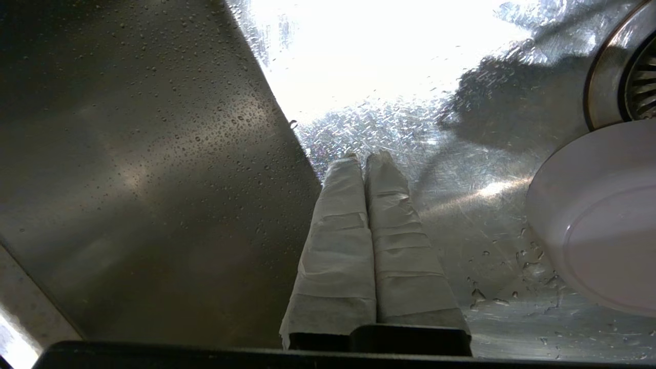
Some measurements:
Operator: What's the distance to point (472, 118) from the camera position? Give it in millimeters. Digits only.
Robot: 241
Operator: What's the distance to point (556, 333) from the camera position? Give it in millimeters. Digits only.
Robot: 284
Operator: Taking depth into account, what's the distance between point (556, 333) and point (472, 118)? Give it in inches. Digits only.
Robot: 8.1
